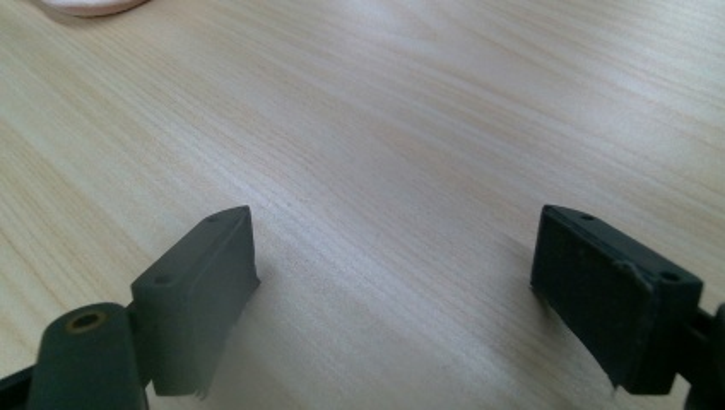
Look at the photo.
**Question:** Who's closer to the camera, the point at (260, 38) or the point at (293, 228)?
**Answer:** The point at (293, 228), it seems.

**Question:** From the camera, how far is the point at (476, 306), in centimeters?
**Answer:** It's roughly 10.1 centimetres from the lens.

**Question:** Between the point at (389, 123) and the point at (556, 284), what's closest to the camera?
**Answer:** It's the point at (556, 284).

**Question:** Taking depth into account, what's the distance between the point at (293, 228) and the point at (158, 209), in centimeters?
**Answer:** Roughly 4.4 centimetres in a straight line.

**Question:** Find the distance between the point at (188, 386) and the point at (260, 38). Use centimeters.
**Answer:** They're about 13.6 centimetres apart.

